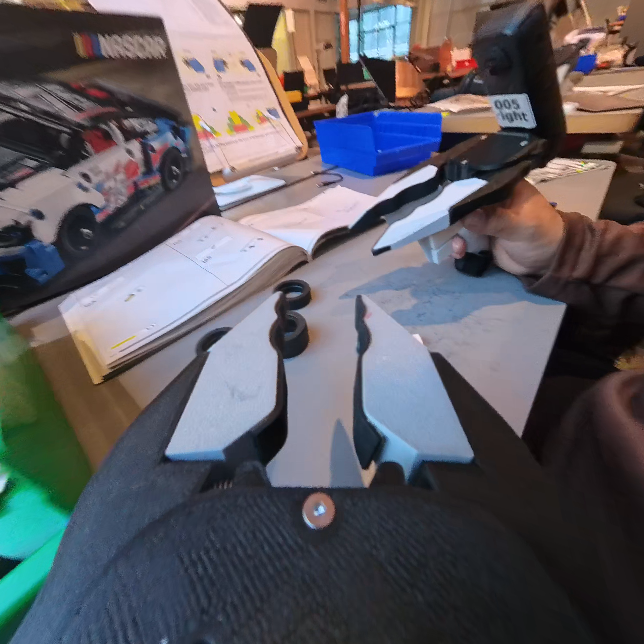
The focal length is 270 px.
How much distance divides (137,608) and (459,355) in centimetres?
23.7

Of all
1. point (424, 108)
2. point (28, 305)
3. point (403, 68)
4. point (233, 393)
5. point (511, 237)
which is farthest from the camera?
point (403, 68)

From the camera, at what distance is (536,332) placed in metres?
0.239

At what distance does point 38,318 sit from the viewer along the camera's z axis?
1.077ft

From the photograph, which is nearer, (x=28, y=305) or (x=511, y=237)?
(x=511, y=237)

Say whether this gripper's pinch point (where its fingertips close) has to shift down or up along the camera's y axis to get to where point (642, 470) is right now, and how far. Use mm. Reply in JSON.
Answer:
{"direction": "down", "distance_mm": 106}

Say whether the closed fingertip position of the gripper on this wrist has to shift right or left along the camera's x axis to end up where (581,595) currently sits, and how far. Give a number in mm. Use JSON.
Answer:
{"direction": "right", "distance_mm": 42}

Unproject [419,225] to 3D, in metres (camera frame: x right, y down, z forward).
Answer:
(0.080, -0.079, 0.220)

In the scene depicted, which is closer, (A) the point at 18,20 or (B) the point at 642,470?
(B) the point at 642,470

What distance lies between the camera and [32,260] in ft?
1.083

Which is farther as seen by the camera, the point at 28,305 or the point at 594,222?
the point at 28,305

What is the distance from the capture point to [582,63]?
1.850 metres

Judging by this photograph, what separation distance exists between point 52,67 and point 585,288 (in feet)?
1.911

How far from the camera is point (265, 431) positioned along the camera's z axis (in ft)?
0.225

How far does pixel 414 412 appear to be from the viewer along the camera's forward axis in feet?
0.239

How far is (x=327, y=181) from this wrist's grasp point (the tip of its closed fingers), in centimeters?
62.1

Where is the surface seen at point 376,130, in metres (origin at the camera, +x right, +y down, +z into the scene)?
(0.171, -0.600, 0.848)

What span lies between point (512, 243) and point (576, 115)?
23.71 inches

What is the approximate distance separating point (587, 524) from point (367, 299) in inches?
8.89

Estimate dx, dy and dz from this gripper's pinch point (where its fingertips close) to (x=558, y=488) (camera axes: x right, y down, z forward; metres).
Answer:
(0.183, 0.144, 0.057)

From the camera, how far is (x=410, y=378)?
83 mm

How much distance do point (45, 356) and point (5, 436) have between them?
246 mm

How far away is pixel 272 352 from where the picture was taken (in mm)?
94

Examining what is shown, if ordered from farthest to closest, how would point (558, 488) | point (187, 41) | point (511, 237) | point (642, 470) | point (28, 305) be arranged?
point (187, 41), point (28, 305), point (511, 237), point (558, 488), point (642, 470)

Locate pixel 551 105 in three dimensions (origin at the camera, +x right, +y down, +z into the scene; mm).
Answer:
(179, -169, 211)

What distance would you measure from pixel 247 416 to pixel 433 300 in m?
0.261

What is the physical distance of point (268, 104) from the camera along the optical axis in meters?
0.606
